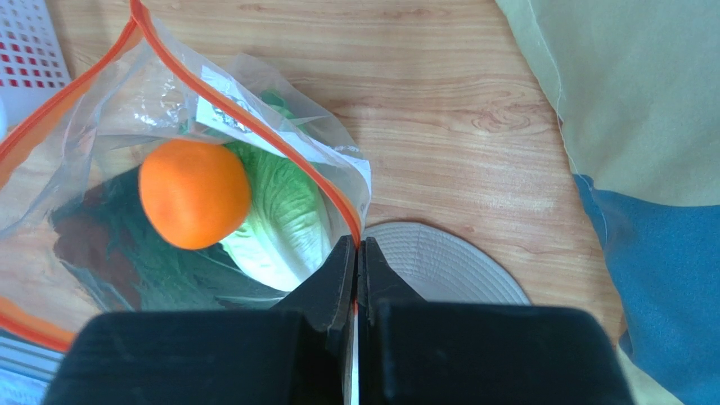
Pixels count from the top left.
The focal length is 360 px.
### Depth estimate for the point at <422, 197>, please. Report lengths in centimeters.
34.0

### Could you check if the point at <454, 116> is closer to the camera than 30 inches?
Yep

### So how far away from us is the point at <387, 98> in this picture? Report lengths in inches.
12.7

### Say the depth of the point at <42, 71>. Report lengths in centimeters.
35.7

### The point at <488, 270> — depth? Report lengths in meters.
0.335

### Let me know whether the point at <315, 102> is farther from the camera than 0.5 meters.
Nope

